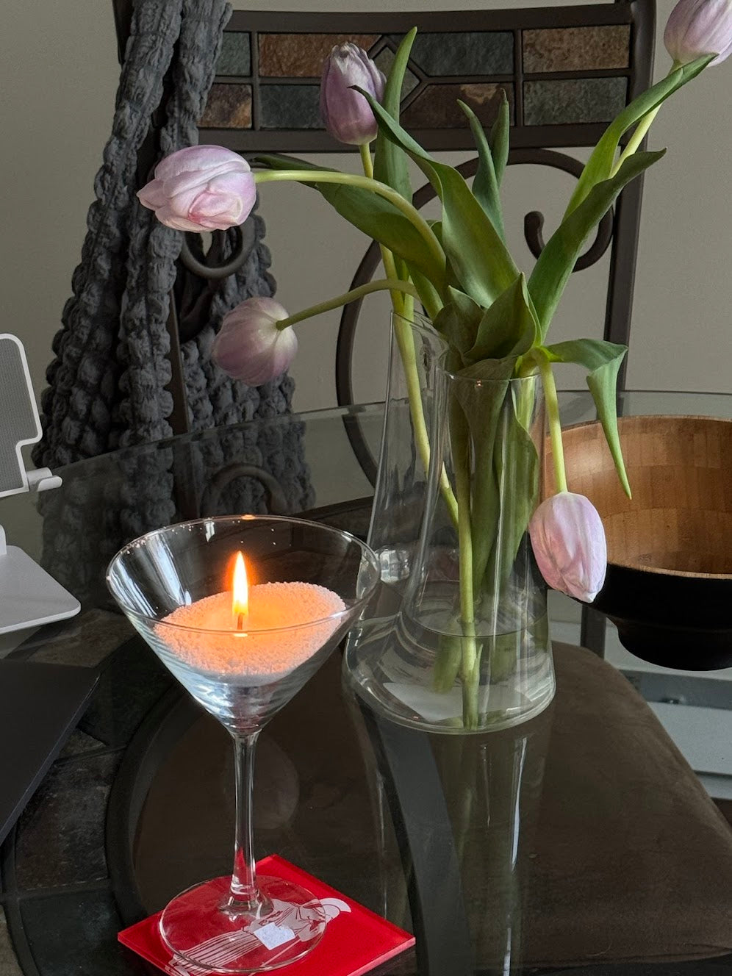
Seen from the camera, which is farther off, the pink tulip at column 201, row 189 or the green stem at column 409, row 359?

The green stem.

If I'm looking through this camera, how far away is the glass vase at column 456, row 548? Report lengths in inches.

Approximately 41.7 in.

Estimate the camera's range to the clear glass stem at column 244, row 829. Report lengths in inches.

Approximately 35.0 in.

